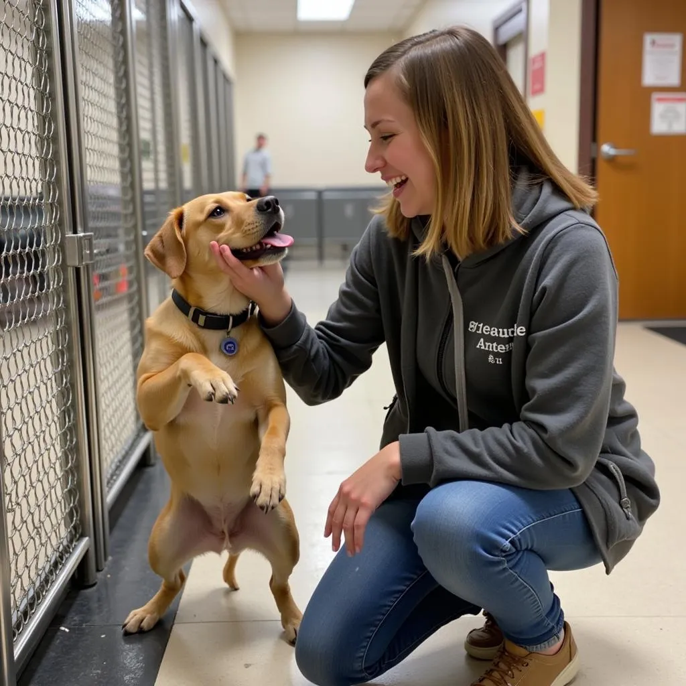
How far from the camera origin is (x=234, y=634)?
5.46 ft

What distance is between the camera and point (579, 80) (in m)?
5.18

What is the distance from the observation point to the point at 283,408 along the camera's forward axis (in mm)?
1581

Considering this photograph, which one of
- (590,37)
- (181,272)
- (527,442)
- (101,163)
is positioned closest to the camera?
(527,442)

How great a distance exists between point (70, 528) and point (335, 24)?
11.4 metres

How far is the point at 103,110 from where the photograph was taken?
2.54 meters

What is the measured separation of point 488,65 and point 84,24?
137 centimetres

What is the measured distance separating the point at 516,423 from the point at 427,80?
0.60 m

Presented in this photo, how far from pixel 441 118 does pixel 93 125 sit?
1450mm

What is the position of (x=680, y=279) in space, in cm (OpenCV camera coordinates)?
(233, -44, 533)

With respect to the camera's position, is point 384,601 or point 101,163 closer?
point 384,601

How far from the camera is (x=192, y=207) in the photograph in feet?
5.38

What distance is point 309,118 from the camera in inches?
500

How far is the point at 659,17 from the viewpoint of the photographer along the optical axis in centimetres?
505

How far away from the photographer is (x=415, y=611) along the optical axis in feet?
4.77

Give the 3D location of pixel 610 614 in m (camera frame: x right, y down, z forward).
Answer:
(0.59, 0.60, 1.71)

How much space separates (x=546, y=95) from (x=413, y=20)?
7.10 meters

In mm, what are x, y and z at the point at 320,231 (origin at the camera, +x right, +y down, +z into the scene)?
(-307, -1527, 10562)

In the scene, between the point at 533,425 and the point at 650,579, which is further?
the point at 650,579

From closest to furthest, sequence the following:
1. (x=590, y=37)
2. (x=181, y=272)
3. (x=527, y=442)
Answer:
(x=527, y=442), (x=181, y=272), (x=590, y=37)

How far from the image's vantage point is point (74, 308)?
1836 mm

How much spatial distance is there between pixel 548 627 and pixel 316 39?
40.7 feet

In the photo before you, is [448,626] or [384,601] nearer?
[384,601]
